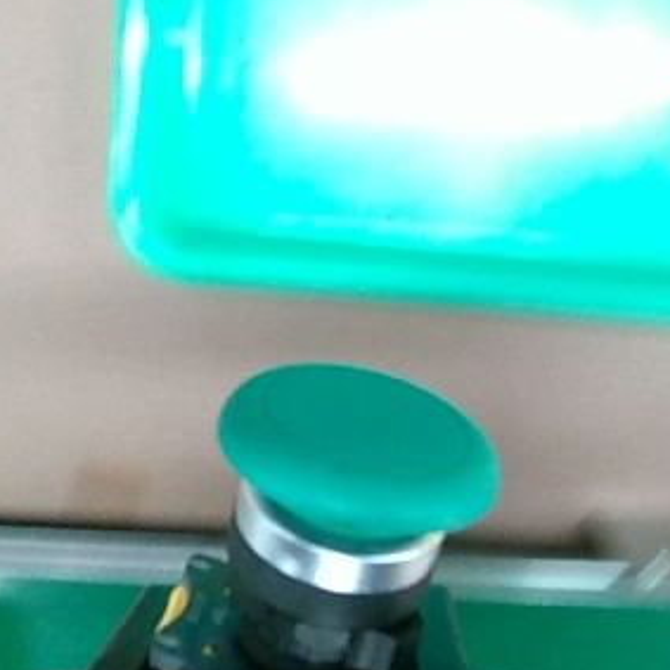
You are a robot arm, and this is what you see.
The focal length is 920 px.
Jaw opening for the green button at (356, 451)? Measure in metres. 0.040m
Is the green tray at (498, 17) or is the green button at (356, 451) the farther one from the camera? The green tray
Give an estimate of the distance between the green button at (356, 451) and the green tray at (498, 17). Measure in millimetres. 234mm
